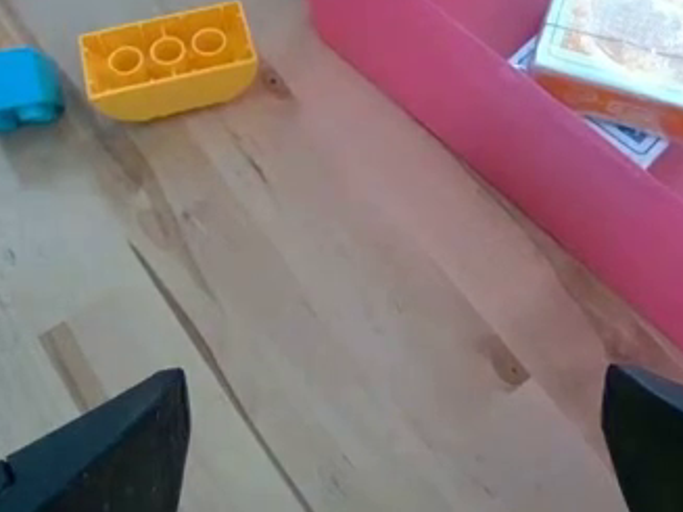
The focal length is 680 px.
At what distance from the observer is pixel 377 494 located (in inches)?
8.37

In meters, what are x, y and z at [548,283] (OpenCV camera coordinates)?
(0.074, 0.010, 0.244)

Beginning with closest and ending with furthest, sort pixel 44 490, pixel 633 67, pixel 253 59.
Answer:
pixel 44 490, pixel 633 67, pixel 253 59

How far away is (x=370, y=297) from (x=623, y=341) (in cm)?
8.9

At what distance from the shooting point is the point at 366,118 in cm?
27.5

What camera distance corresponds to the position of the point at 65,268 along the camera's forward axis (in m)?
0.248

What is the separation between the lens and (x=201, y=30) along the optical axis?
26.8 centimetres

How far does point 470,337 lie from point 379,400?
39 millimetres

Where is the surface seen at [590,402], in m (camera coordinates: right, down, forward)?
(0.083, 0.049, 0.225)

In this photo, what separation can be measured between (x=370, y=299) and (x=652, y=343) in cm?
9.9

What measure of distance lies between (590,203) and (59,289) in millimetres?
184

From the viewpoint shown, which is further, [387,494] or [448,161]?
[448,161]

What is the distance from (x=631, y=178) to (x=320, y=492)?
132 millimetres

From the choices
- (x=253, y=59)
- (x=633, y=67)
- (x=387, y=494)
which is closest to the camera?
(x=387, y=494)

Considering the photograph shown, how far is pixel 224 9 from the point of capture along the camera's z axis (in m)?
0.269

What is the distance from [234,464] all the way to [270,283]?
0.065m

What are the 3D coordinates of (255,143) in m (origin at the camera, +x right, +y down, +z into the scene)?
(-0.034, -0.044, 0.271)

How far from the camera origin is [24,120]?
0.260 meters

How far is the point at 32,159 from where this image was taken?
10.55 inches

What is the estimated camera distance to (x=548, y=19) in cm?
24.3

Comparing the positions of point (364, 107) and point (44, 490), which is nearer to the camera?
point (44, 490)

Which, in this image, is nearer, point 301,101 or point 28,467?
point 28,467

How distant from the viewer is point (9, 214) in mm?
258
